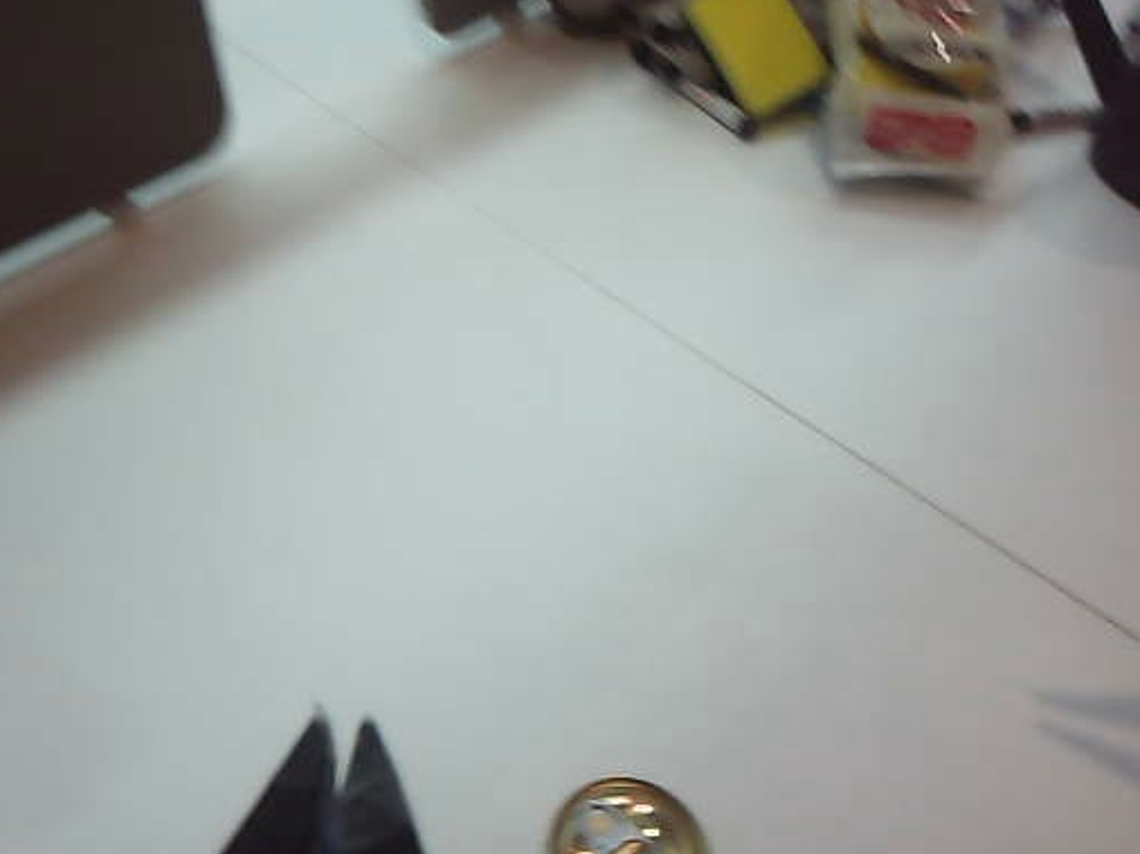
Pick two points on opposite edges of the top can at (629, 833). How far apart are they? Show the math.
Real size ≈ 5.1 cm
Edges: (552, 833), (702, 833)
Apparent size = 702 − 552 = 150 px
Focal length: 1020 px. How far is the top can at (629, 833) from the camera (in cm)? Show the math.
Depth = focal length × real size / apparent size = 1020 × 5.1 / 150 = 34.7 cm
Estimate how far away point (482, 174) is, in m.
0.782
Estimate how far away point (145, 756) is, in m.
0.478
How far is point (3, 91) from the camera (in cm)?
62.0
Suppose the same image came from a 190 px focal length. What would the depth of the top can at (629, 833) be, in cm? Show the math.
Depth = focal length × real size / apparent size = 190 × 5.1 / 150 = 6.5 cm
